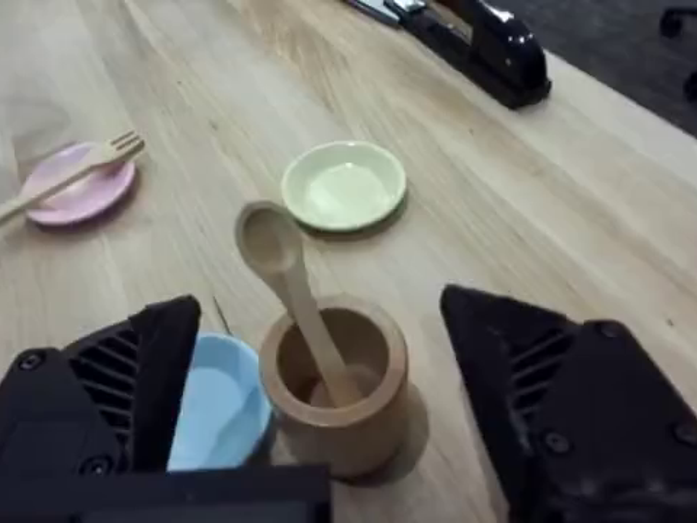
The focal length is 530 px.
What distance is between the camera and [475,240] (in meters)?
0.312

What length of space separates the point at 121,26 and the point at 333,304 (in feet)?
1.447

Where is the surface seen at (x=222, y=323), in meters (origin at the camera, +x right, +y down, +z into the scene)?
(-0.069, 0.034, 0.289)

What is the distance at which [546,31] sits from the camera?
200.2cm

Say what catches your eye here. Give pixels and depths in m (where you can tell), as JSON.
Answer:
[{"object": "brown container", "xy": [340, 400]}, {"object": "wooden spoon", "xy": [280, 269], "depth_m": 0.204}, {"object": "pink plate", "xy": [84, 196], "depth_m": 0.352}]

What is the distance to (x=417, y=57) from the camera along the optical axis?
0.435 metres

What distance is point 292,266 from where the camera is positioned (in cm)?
20.6

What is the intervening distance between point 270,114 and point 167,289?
0.555ft

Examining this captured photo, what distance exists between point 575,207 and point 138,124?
32.0cm

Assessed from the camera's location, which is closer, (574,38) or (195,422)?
(195,422)

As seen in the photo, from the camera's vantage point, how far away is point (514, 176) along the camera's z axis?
1.124 feet

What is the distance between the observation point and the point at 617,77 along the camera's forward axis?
1.783 m

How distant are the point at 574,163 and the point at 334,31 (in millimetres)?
246

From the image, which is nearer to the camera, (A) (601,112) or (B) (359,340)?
(B) (359,340)

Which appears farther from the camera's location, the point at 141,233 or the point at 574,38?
the point at 574,38

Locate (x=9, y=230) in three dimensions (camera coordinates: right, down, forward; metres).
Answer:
(-0.229, -0.021, 0.346)

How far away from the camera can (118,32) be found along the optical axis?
50.2 cm

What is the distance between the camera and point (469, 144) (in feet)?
1.196
